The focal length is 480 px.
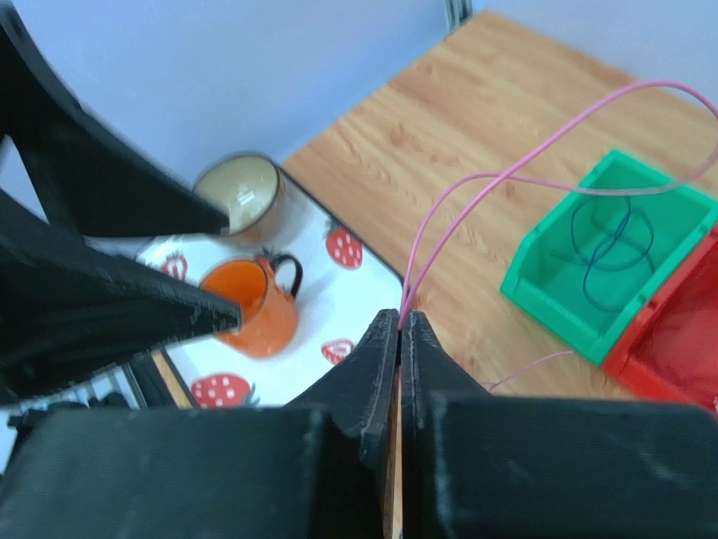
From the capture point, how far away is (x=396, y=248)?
58.6 centimetres

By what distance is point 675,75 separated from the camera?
21.72 inches

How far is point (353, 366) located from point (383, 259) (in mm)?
464

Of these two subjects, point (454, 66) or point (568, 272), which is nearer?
point (568, 272)

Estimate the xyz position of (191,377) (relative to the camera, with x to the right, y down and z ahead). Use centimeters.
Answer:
(-19.4, 12.6, 57.8)

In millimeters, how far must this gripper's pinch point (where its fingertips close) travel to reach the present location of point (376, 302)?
404

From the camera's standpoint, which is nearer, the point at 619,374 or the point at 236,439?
the point at 236,439

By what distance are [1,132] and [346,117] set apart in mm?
577

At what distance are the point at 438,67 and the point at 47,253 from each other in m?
0.69

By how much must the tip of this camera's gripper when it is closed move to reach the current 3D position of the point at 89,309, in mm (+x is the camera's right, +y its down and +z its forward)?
(-102, -3, 20)

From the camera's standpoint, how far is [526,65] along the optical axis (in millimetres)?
672

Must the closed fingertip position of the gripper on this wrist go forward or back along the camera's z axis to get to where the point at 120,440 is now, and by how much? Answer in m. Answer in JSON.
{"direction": "back", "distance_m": 0.114}

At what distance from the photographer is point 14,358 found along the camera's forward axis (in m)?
0.16

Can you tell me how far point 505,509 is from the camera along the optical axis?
29 millimetres

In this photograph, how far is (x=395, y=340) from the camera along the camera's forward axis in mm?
116

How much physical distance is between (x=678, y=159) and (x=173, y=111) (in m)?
0.63

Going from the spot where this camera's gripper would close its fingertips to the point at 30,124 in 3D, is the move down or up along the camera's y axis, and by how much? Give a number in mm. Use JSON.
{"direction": "up", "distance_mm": 72}

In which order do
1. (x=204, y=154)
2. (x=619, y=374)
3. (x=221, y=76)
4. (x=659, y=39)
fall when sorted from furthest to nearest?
(x=204, y=154)
(x=221, y=76)
(x=659, y=39)
(x=619, y=374)

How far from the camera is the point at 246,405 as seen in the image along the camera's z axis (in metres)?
0.56

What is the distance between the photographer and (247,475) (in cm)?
3.2

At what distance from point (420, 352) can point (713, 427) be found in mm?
74

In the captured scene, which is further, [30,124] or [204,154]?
[204,154]

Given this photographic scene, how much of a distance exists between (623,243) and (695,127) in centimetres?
18.8

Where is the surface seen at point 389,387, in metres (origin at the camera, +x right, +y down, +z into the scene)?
(0.006, 0.022, 0.092)

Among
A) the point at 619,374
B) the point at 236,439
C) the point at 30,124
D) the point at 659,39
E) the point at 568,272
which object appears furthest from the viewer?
the point at 659,39

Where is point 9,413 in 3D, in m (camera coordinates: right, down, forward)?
(-0.297, 0.123, 0.434)

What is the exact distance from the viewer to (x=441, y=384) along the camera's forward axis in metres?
0.09
